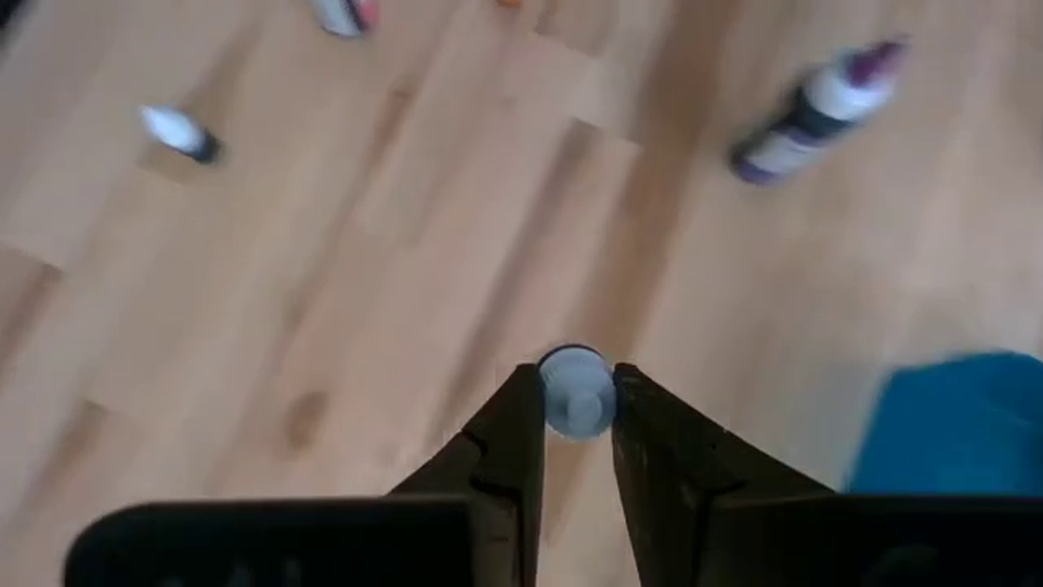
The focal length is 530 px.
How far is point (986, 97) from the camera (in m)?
0.34
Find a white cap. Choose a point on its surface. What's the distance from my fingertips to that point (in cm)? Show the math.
Where the fingertips would meet: pixel (580, 385), depth ≈ 10.9 cm
White cap: pixel (574, 374), depth ≈ 9.9 cm
Ahead = object depth − fingertip depth = 9.9 − 10.9 = -1.0 cm
Right of the fingertips ≈ -0.2 cm
Down from the fingertips ≈ -0.4 cm
Straight-line distance = √(ahead² + right² + down²) = √((-1.0)² + (-0.2)² + (-0.4)²) = 1.1 cm
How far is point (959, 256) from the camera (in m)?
0.32
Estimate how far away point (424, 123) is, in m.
0.31
